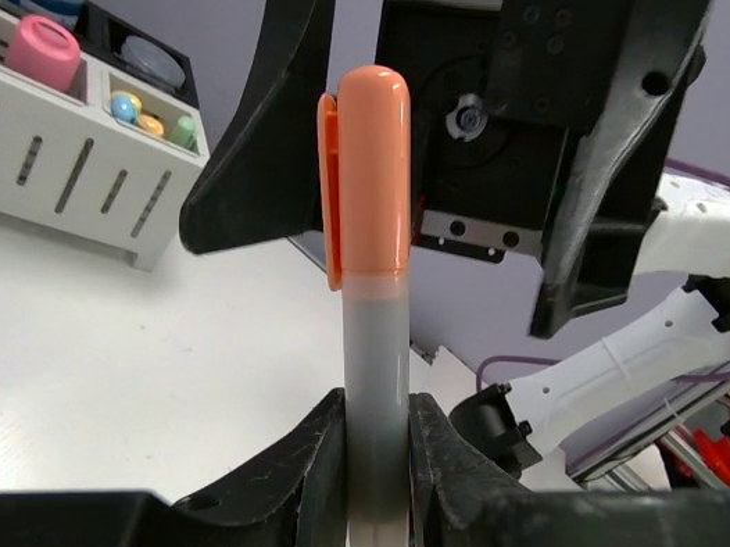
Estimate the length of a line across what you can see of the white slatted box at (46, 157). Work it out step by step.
Actual size ≈ 14.8 cm
Edges: (20, 217), (91, 57)
Apparent size = √((91 - 20)² + (217 - 57)²) = 175 px
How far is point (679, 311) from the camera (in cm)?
46.6
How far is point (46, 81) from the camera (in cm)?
40.5
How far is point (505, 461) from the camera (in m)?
0.508
